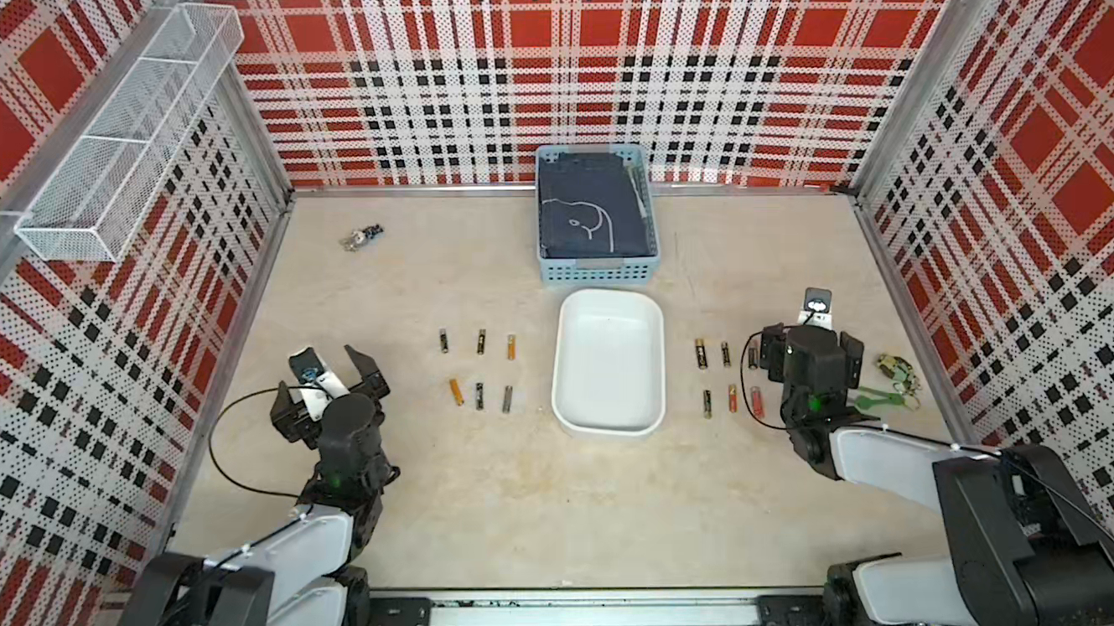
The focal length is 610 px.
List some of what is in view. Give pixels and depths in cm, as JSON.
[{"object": "small toy figure keychain", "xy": [351, 242], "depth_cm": 113.0}, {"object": "folded dark blue garment", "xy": [592, 204], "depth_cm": 109.7}, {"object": "white wire mesh shelf", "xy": [98, 199], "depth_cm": 70.7}]
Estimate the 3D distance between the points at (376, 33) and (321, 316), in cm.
48.5
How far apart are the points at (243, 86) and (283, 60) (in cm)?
9.8
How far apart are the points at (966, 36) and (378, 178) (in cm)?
107.7
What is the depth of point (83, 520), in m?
0.741
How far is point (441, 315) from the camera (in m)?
1.074
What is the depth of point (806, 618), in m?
0.749
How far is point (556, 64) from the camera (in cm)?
107.3
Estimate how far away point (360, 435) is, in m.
0.659
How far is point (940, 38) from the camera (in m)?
0.991
